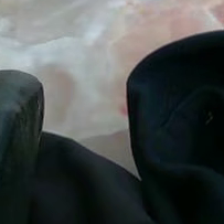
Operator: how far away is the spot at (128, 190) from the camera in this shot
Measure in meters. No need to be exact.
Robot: 0.18 m.
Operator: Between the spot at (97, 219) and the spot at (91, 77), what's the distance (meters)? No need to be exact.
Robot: 0.14 m.
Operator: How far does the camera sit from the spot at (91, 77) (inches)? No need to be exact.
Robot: 11 in.
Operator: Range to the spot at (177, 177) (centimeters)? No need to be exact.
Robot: 17 cm.
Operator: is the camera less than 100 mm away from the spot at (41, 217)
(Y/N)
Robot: N.
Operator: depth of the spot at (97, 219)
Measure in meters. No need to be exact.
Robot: 0.16 m.
